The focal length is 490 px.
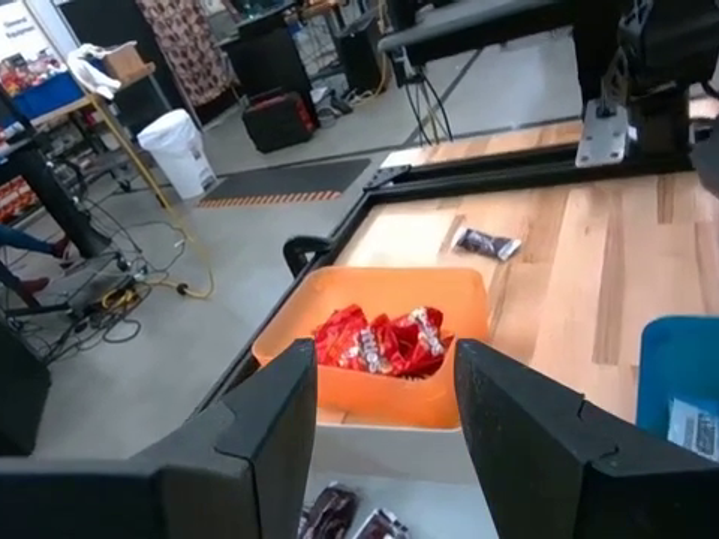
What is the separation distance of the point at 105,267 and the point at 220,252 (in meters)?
0.88

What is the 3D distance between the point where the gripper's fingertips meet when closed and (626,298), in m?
0.38

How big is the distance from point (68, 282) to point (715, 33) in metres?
3.61

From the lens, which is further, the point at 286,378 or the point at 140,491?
the point at 286,378

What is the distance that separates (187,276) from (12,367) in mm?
1010

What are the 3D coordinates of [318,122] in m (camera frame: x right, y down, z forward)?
(-0.382, -1.355, 4.459)

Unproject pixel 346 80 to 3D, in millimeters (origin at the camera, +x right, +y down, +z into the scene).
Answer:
(-135, -1956, 5017)

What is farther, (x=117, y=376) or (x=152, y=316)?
(x=152, y=316)

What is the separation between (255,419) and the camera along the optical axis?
2.66 inches

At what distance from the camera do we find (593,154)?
58.3cm

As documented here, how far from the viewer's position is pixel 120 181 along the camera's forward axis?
467.0 cm

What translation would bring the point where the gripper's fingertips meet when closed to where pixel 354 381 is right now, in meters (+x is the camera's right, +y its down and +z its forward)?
(-0.010, 0.064, 0.255)

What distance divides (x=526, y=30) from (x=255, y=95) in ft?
13.35

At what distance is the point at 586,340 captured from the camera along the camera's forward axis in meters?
0.40

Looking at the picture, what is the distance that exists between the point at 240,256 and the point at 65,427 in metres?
1.25

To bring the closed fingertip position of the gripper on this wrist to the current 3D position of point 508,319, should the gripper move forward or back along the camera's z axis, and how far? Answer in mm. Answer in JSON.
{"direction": "forward", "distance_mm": 337}

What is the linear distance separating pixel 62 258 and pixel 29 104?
1088 mm

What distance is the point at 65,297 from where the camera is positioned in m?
3.03

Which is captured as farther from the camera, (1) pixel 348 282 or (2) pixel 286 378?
(1) pixel 348 282

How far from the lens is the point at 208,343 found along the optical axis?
2248mm

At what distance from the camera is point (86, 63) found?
339.8cm

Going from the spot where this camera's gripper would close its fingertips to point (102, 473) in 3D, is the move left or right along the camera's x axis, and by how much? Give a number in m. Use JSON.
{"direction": "left", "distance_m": 0.025}

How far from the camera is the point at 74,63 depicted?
130.38 inches

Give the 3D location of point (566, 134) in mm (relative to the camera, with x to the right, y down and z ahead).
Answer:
(282, -184, 669)

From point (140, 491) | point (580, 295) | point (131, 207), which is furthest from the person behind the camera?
point (131, 207)

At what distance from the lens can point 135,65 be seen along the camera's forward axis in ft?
12.05

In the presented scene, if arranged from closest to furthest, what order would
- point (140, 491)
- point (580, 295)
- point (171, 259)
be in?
point (140, 491), point (580, 295), point (171, 259)
